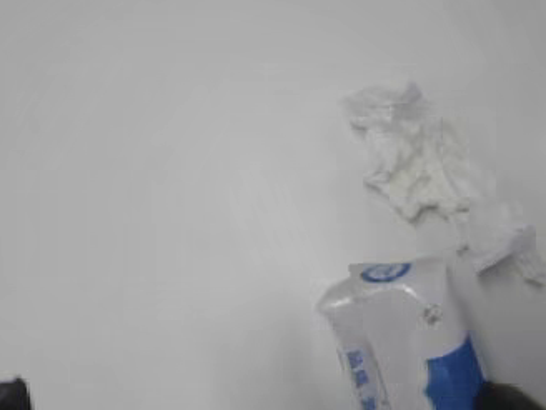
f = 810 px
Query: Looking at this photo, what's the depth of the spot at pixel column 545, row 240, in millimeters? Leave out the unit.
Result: 318
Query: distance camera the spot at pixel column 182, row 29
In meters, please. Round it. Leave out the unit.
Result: 0.35
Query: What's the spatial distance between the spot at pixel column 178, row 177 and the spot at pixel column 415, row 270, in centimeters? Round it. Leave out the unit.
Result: 14
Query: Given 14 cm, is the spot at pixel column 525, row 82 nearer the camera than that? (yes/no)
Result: No.
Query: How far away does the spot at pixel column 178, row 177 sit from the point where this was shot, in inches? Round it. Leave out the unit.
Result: 13
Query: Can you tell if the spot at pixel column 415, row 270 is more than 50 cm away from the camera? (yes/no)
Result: No.
